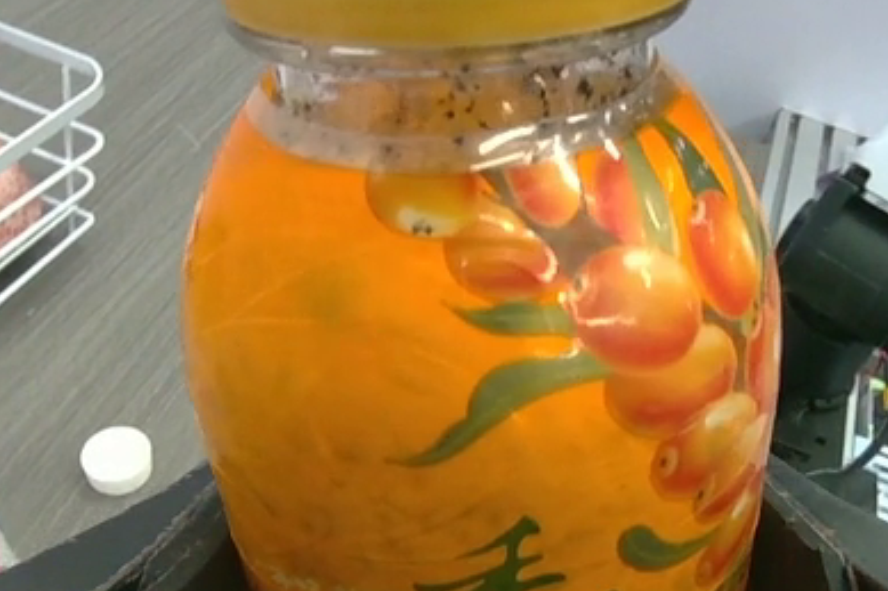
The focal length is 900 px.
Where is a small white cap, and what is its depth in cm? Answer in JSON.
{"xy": [119, 452], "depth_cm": 42.6}
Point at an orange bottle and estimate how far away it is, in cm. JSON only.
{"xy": [480, 277], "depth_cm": 7.1}
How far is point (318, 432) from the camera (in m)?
0.075
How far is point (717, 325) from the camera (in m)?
0.080
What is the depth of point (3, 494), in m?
0.415
